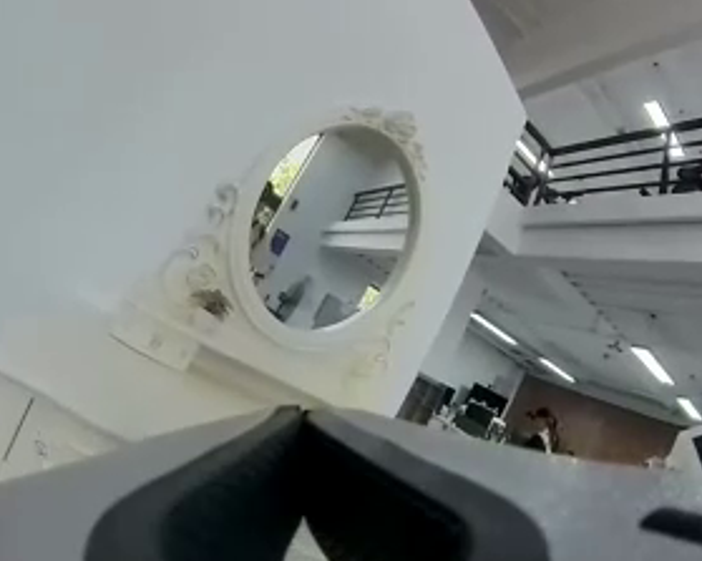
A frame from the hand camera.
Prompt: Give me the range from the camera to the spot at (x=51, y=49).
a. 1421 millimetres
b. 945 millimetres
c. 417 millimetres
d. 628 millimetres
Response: d.

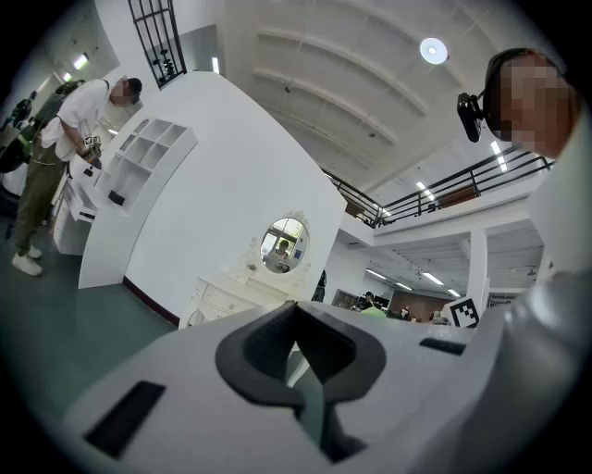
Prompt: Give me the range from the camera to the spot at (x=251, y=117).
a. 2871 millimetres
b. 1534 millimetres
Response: b.

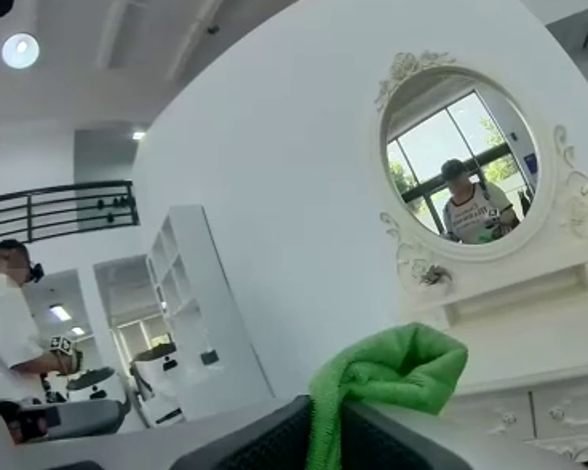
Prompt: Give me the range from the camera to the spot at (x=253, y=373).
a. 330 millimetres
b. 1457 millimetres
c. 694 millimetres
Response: b.

